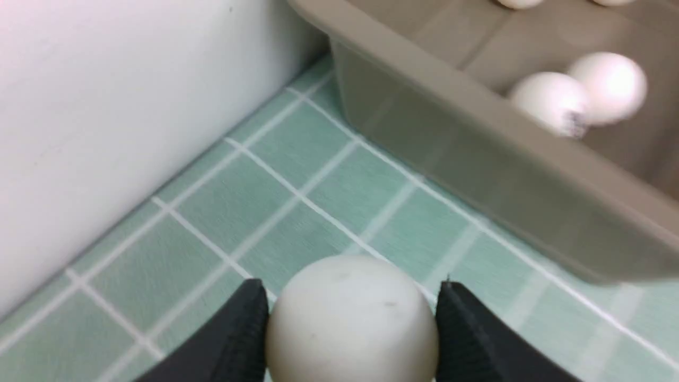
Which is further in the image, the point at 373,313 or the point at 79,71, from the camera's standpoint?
the point at 79,71

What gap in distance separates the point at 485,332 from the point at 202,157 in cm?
18.5

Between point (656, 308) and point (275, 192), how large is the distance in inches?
7.56

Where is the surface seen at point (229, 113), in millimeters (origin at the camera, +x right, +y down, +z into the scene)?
(-57, -43, 245)

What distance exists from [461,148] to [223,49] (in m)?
0.111

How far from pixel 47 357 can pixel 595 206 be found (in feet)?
0.688

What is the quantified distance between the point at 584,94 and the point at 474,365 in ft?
0.673

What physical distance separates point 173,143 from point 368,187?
9.6 cm

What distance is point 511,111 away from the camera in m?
0.157

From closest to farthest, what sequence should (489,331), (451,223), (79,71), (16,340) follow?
(489,331) → (79,71) → (16,340) → (451,223)

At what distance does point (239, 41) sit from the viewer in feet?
0.698

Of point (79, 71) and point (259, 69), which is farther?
point (259, 69)

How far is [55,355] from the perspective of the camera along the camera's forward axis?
7.48 inches

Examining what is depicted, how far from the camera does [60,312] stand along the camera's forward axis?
197mm

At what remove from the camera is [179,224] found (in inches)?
8.71

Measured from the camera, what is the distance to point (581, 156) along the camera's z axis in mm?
153

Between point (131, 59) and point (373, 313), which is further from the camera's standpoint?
point (131, 59)

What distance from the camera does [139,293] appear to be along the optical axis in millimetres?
205

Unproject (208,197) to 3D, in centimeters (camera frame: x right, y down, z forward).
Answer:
(-6.4, 0.0, 22.9)

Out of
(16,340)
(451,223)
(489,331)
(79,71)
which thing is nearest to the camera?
(489,331)

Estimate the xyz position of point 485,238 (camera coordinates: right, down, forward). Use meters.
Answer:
(0.071, 0.021, 0.237)

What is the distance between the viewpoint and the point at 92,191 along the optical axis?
0.197m

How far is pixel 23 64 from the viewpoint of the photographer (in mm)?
134
